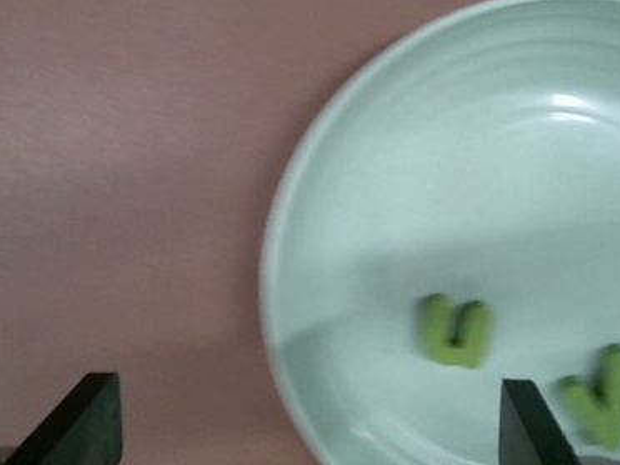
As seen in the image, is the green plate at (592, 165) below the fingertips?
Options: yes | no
no
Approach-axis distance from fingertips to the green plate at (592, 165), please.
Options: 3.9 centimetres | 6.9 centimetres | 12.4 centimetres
6.9 centimetres
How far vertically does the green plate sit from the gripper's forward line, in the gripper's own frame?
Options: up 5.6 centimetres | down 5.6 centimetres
up 5.6 centimetres
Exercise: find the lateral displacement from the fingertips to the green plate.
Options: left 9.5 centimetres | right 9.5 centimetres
right 9.5 centimetres
